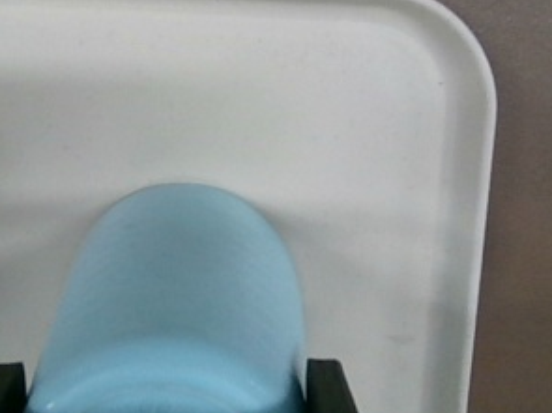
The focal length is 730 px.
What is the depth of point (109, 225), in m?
0.190
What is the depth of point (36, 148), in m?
0.206
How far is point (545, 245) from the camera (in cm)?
21.3
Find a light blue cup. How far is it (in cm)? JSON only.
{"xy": [161, 384], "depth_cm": 12.7}
